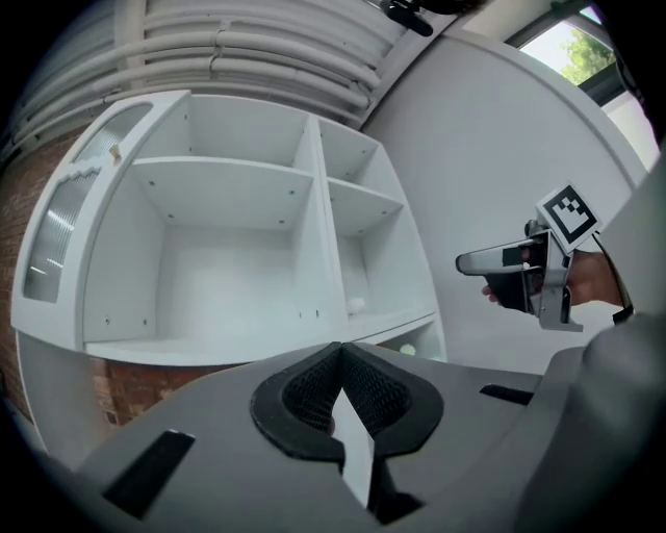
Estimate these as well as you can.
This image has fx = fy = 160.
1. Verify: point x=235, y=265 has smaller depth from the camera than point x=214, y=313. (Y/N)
N
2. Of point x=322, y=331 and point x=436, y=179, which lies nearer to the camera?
point x=322, y=331
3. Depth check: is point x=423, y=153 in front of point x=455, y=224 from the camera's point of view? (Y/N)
N
